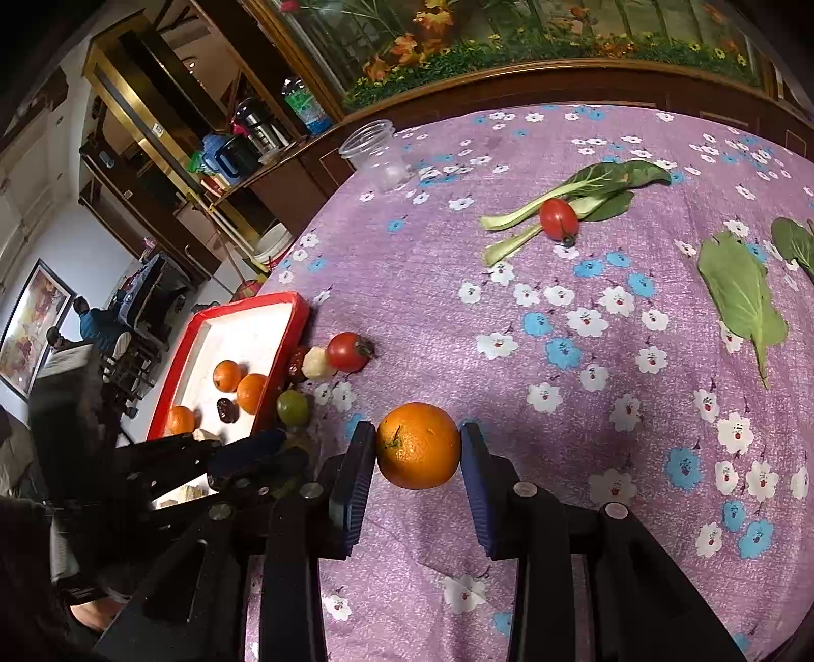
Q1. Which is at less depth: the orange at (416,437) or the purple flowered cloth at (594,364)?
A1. the orange

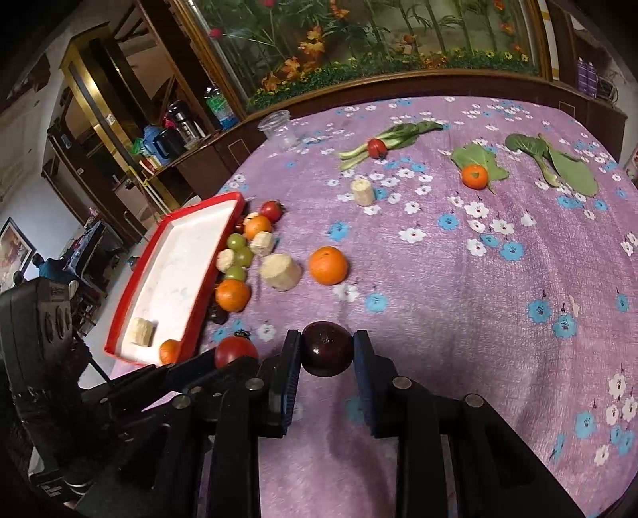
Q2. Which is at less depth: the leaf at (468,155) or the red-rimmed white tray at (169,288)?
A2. the leaf

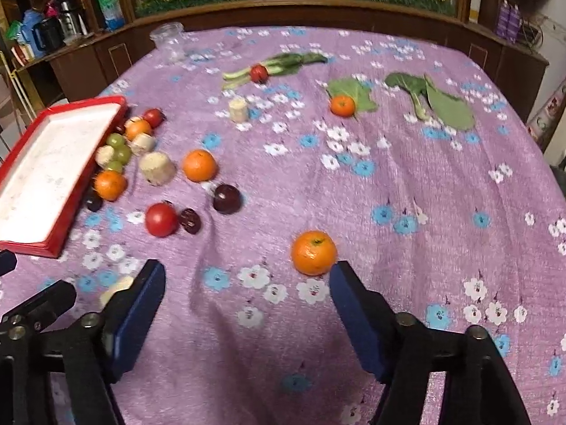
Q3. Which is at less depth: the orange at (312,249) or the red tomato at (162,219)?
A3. the orange

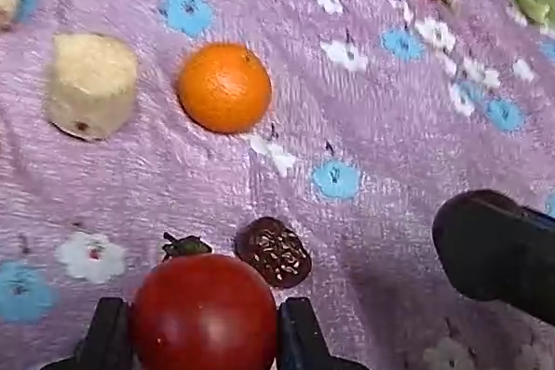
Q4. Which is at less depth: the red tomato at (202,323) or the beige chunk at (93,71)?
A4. the red tomato

